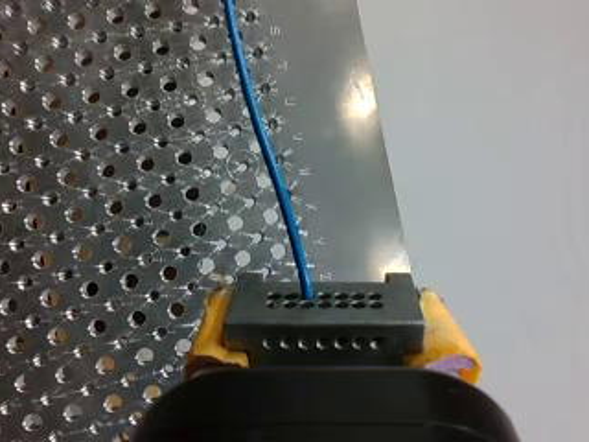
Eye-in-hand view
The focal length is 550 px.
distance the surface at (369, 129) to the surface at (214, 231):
10 cm.
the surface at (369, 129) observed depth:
31 cm.
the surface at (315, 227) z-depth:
31 cm.
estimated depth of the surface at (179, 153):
30 cm.
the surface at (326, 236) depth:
31 cm.
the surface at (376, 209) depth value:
31 cm.
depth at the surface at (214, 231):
30 cm.
